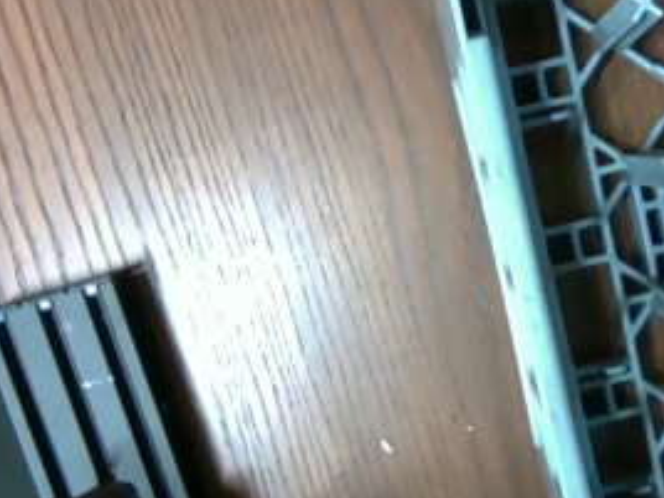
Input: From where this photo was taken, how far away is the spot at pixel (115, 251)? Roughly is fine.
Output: 38 centimetres
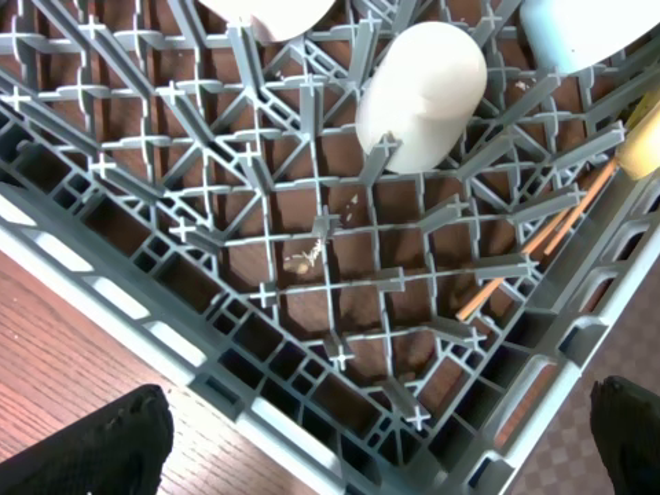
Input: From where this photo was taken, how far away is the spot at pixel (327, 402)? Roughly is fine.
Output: 32 centimetres
